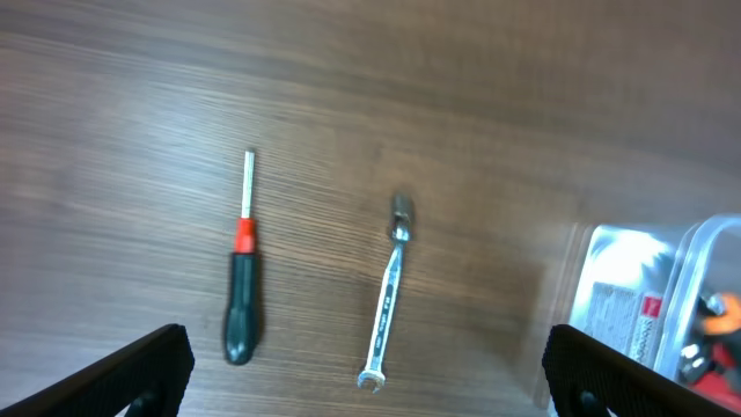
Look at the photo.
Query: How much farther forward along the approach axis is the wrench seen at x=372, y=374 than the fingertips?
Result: 125 mm
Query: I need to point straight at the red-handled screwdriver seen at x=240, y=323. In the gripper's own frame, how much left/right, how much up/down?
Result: 87 mm left, then 106 mm down
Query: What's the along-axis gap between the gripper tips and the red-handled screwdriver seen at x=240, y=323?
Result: 121 mm
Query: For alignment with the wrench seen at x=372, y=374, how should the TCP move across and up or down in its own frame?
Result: 1 mm right, then 160 mm down
